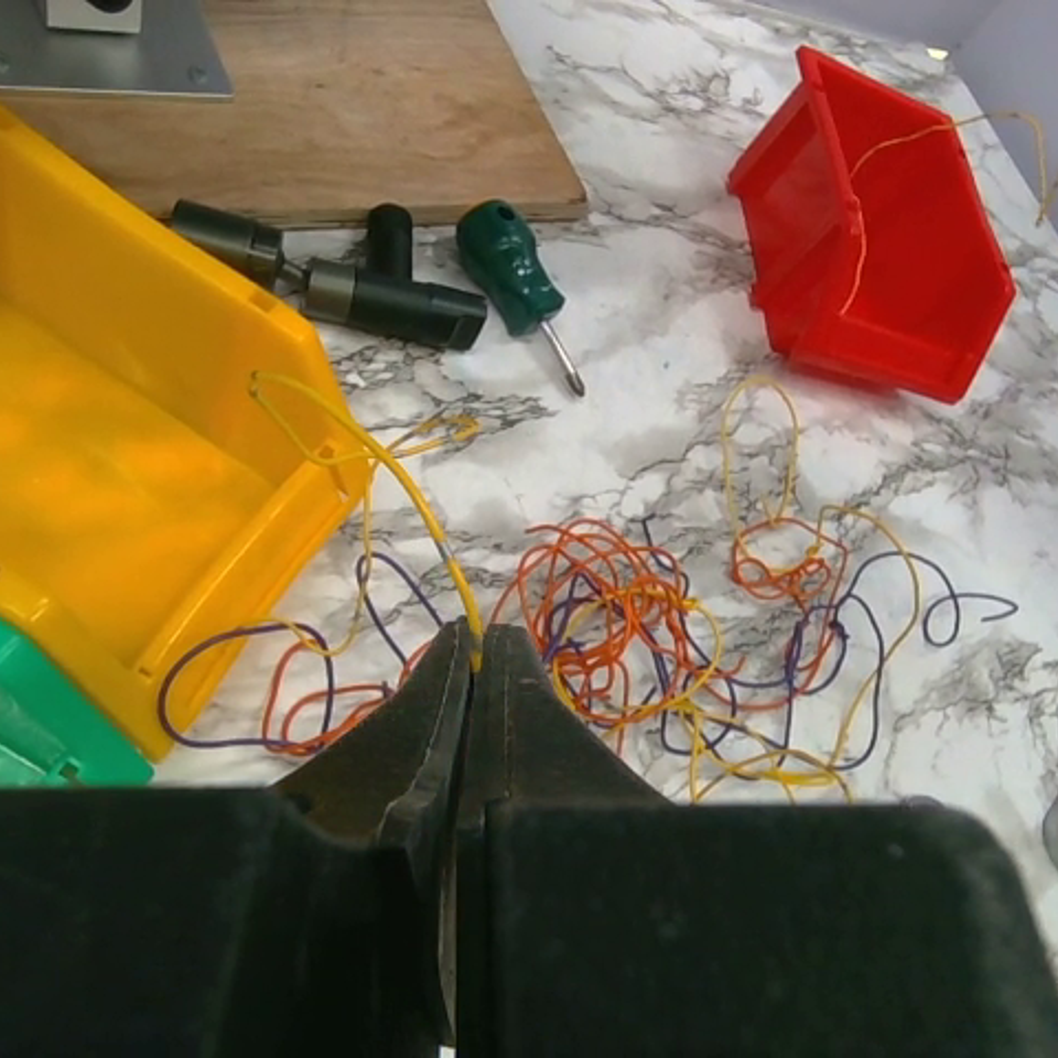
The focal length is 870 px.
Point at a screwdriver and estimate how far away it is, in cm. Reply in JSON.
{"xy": [497, 241], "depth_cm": 38.5}
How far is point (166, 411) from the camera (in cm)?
31.0
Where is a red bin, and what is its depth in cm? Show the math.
Pixel: (918, 270)
Endpoints: (733, 174), (1007, 306)
Apparent size = √((1007 − 733)² + (306 − 174)²) = 304 px
Physical size ≈ 17.4 cm
Depth = focal length × physical size ÷ apparent size = 870 × 17.4 ÷ 304 = 49.8 cm
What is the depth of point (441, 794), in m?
0.08
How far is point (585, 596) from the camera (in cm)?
35.6
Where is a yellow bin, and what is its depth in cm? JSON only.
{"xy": [40, 424], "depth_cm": 29.1}
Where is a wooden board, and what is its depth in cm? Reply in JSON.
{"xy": [369, 100], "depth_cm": 41.0}
